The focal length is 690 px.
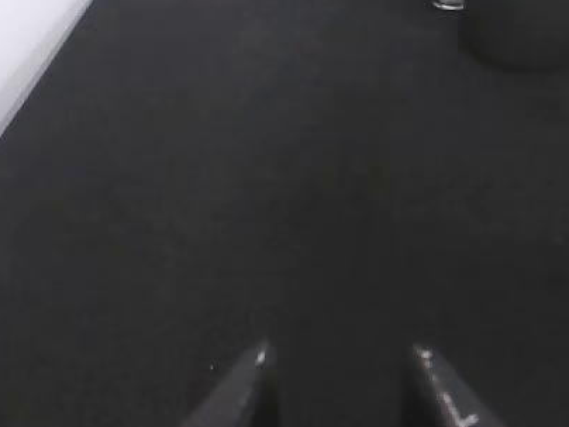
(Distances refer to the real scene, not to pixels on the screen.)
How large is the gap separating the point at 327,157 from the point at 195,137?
3.21 inches

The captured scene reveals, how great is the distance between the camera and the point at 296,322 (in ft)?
1.077

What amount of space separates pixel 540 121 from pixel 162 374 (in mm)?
268

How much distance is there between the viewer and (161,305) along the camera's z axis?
1.111ft

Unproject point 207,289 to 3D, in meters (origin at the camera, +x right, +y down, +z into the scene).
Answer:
(-0.038, 0.037, 0.344)

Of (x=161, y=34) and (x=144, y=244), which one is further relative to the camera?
(x=161, y=34)

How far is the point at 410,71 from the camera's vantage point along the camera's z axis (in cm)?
45.7

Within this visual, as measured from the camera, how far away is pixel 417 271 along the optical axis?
1.133 ft

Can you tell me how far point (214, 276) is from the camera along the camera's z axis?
349mm

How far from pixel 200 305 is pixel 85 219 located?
3.46 inches

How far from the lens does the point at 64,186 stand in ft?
1.296

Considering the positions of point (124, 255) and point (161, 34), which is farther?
point (161, 34)

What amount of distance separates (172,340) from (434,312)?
12.4 centimetres

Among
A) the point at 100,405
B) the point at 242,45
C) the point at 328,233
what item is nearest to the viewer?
the point at 100,405

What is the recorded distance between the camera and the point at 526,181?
38.5cm

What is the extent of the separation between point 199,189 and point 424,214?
12.6 centimetres

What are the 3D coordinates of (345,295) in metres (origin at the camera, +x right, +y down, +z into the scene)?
(0.030, 0.040, 0.337)

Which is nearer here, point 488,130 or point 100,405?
point 100,405

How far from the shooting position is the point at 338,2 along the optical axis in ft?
1.693

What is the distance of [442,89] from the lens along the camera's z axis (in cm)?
44.3

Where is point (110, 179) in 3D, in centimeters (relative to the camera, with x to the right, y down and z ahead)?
(-9.8, -1.9, 39.8)

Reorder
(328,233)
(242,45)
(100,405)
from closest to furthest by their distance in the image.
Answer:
1. (100,405)
2. (328,233)
3. (242,45)

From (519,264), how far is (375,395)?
105 mm
